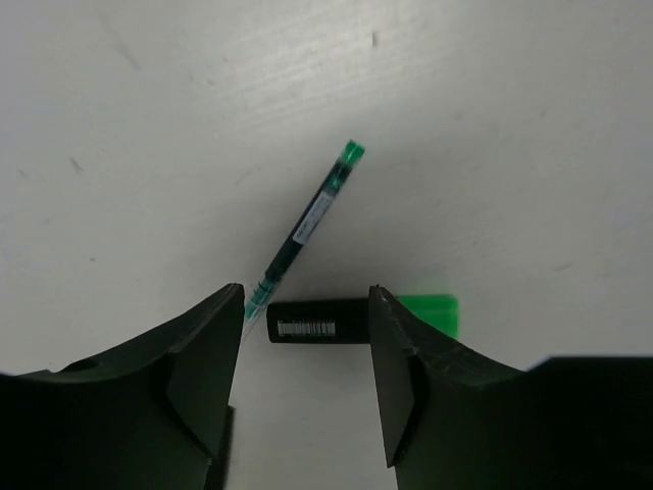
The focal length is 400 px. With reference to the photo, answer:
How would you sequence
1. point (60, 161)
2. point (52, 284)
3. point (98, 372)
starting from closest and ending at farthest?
1. point (98, 372)
2. point (60, 161)
3. point (52, 284)

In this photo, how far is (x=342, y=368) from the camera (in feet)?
0.803

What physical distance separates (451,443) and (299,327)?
0.547 ft

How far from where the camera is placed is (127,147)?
0.209 metres

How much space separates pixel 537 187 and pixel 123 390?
212mm

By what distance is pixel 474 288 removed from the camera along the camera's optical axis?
0.741 ft

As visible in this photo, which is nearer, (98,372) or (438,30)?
(98,372)

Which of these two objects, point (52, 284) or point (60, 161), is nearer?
point (60, 161)

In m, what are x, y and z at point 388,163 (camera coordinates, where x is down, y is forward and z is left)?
(-0.044, 0.207, -0.036)

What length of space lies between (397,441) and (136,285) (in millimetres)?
191

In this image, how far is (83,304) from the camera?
0.781ft

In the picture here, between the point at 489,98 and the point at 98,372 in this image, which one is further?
the point at 489,98

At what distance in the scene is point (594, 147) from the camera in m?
0.200

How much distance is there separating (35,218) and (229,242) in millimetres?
110

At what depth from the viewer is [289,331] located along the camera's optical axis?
225 millimetres

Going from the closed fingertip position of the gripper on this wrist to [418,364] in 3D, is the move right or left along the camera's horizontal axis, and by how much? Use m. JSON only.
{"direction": "right", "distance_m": 0.024}

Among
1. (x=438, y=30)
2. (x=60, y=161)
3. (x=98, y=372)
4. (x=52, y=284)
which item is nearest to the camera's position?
(x=98, y=372)

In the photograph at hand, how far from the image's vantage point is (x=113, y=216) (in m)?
0.221

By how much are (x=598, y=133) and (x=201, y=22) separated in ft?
0.665

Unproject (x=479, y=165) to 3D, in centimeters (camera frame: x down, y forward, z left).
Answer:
(-4.3, 20.5, -8.2)

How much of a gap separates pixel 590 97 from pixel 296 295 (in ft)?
0.593

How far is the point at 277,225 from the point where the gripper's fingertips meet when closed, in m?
0.077

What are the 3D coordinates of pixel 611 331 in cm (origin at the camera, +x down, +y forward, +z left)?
(4.8, 23.1, -17.1)

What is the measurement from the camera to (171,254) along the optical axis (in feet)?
0.742

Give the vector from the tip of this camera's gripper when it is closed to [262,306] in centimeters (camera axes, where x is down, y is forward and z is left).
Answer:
(1.6, 8.1, 2.7)

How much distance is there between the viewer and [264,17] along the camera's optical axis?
0.618 ft

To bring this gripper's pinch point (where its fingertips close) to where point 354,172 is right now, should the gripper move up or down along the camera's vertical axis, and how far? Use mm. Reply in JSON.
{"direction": "up", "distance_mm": 57}
